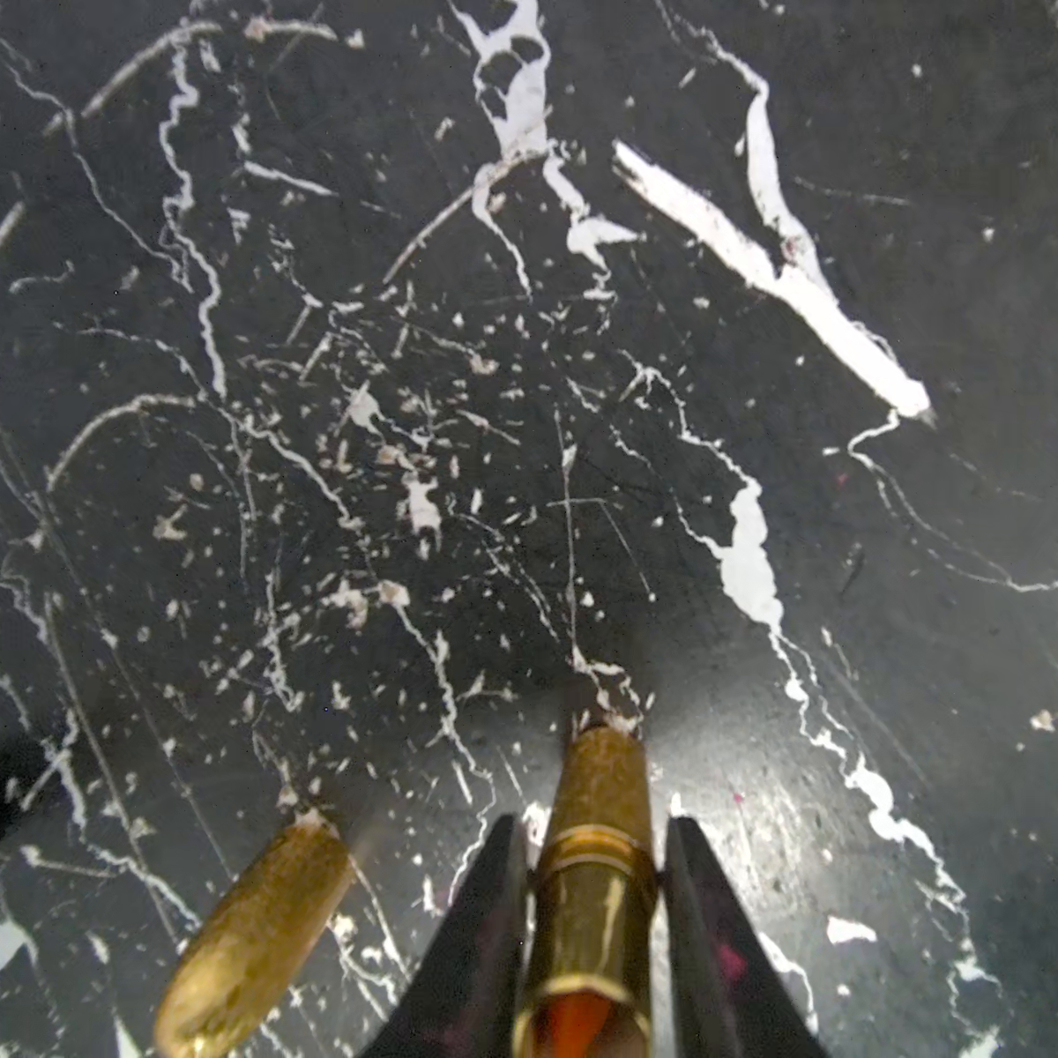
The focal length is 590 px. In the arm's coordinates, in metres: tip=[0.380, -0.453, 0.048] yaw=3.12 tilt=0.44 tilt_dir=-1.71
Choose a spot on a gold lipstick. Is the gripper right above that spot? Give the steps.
Gold lipstick: at (595, 879)
Spot straight below the gripper: (603, 851)
Error right in the picture ≈ -0.002 m
Error up in the picture ≈ 0.002 m
Picture right, in the arm's axes = (cos(yaw), sin(yaw)) = (cos(3.12), sin(3.12)) = (-1.000, 0.022)
Picture up, in the arm's axes = (-sin(yaw), cos(yaw)) = (-0.022, -1.000)
Move = error right × picture right + error up × picture up = -0.002 × (-1.000, 0.022) + 0.002 × (-0.022, -1.000) = (0.002, -0.002) m
New position = tip + move = (0.380, -0.453) + (0.002, -0.002) = (0.382, -0.455) m
Distance to move = √(0.002² + (-0.002)²) = 0.003 m
Lined up (within 0.02 m)? 0.003 < 0.02, so yes
